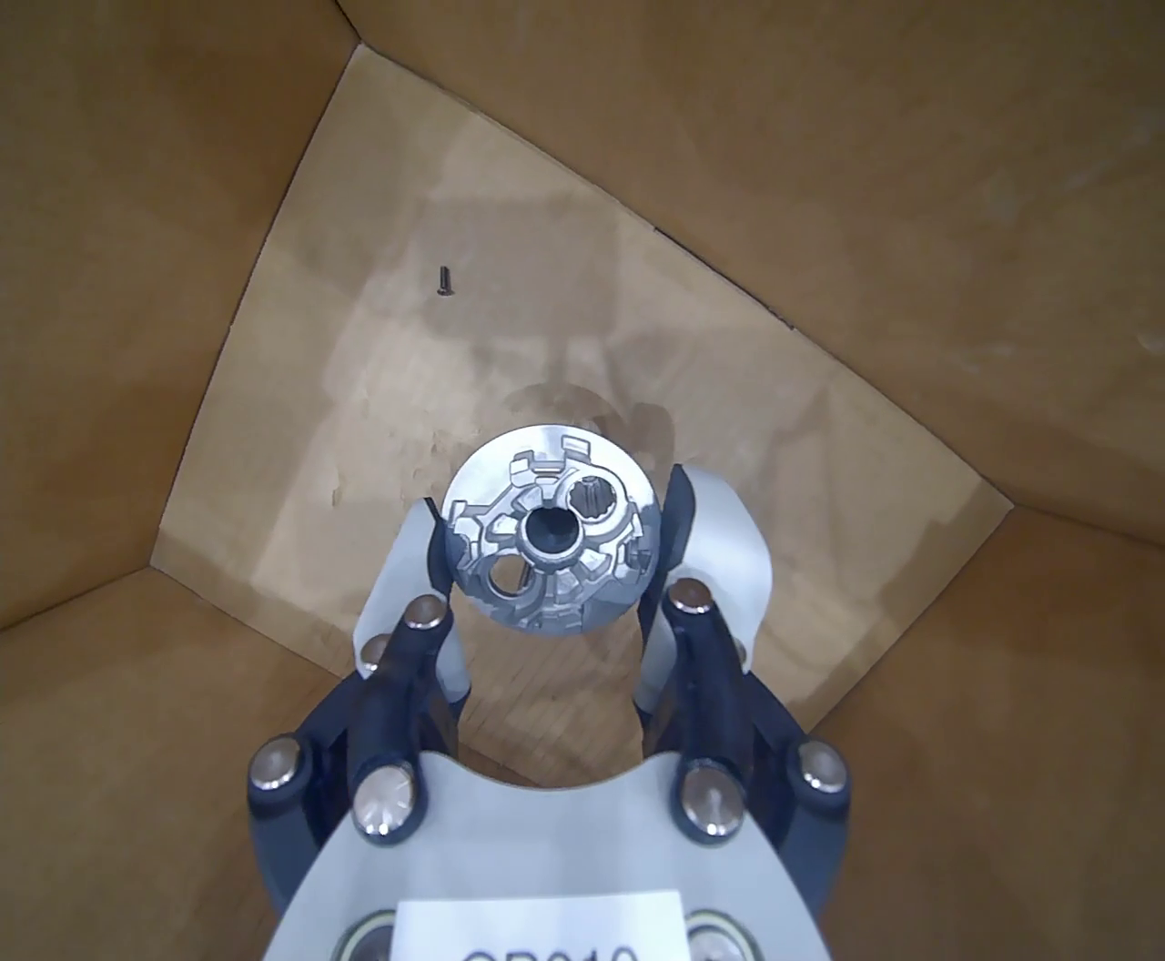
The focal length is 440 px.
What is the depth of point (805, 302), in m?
0.131
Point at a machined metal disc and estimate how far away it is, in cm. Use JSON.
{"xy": [552, 515], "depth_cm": 11.2}
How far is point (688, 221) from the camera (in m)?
0.132
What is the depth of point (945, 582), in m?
0.166
